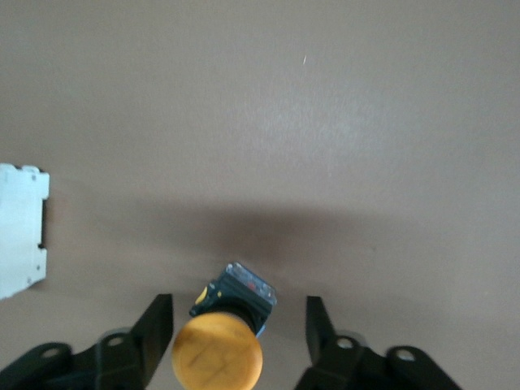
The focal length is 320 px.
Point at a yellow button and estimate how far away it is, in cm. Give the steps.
Location: (217, 351)
Edge pixels: (172, 351), (261, 351)
Apparent span = 261 - 172 = 89 px
Physical span ~ 3.7 cm
Depth = focal length * physical span / apparent span = 320 * 3.7 / 89 = 13.3 cm
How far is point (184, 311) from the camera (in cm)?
21.2
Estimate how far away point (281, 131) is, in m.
0.198
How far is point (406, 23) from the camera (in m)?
0.187
